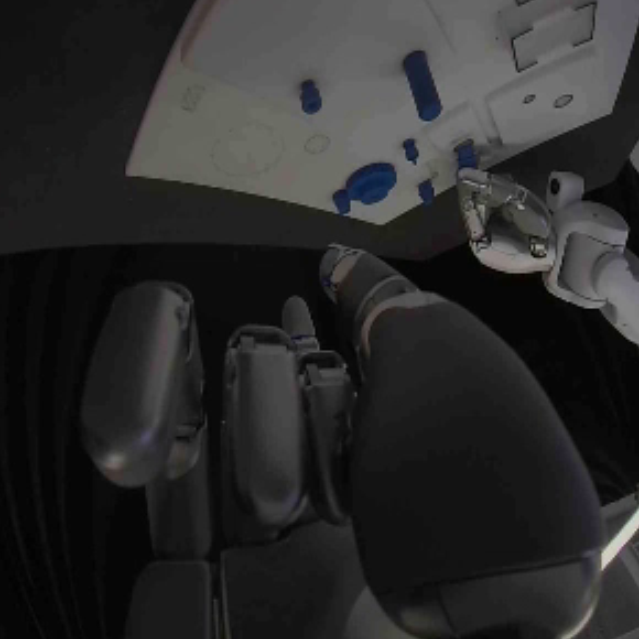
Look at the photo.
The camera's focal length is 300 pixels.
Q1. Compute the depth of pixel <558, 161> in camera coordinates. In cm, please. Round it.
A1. approx. 36 cm

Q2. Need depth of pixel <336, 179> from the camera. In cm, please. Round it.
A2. approx. 33 cm

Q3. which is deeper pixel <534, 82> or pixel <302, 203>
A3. pixel <302, 203>

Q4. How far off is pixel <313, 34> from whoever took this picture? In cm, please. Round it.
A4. approx. 14 cm

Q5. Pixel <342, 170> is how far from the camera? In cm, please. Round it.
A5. approx. 31 cm

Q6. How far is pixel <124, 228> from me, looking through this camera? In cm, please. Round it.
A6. approx. 29 cm

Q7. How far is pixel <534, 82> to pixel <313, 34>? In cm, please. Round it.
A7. approx. 21 cm

